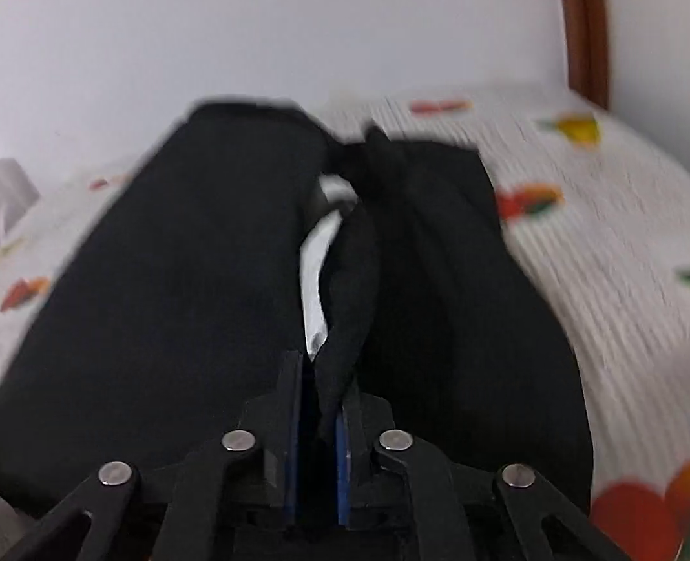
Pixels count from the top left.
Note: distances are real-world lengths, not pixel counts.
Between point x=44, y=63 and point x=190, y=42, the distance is 10 in.
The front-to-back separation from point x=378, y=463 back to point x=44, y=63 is 14 in.
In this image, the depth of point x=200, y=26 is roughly 18 in.
